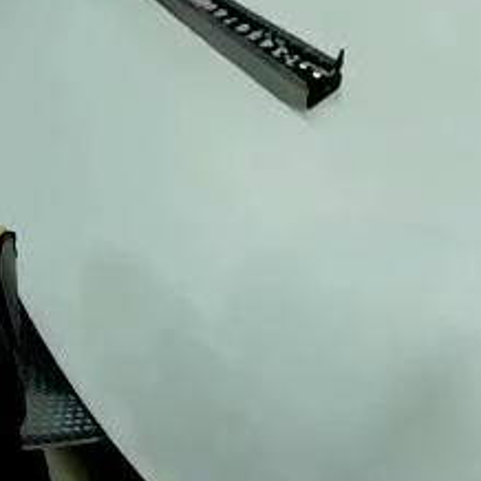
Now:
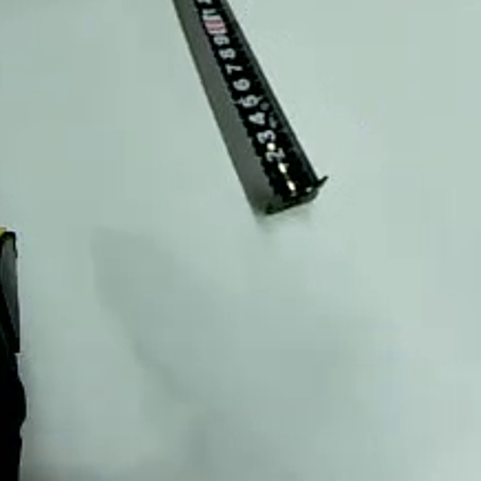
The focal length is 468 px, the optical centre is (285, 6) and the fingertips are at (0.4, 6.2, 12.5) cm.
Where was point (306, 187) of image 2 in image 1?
[329, 71]
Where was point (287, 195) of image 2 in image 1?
[317, 84]
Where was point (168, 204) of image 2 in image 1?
[217, 131]
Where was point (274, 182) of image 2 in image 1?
[303, 77]
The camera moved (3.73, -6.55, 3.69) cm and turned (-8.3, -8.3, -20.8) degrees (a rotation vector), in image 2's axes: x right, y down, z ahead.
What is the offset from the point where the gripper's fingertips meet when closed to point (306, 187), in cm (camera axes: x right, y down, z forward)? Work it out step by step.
In image 1: (329, 71)
Lens distortion: large, but it mostly cancels out here
Corrected for the turn = (329, 71) rotated by (8.3, 8.3, 20.8) degrees = (382, 29)
Disparity in y = 29 - 187 = -158 px
Pixels from centre = 29 - 6 = 23 px
Depth = (focal length × move down - pixels from centre × move ahead) / disparity = (468 × (-6.55) - 23 × 3.69) / (-158) = (-3065.4 - 84.87) / (-158) = -3150.27 / (-158) = 19.9 cm
Right of the camera ≈ 0.9 cm
Down from the camera ≈ 8.1 cm
Offset = (right, down, depth) - fingertips = (0.9, 8.1, 19.9) - (0.4, 6.2, 12.5) = (0.5, 1.9, 7.4) cm
If I closed now, would that point be between the fingertips? no
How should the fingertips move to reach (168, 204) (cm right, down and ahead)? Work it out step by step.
In image 1: (217, 131)
Lens distortion: too large to triangulate
Estimated depth ≈ 18.7 cm
Right of the camera ≈ -5.1 cm
Down from the camera ≈ 8.6 cm
Offset = (right, down, depth) - fingertips = (-5.1, 8.6, 18.7) - (0.4, 6.2, 12.5) = (-5.5, 2.4, 6.2) cm
If I closed now, would that point be between the fingertips? no
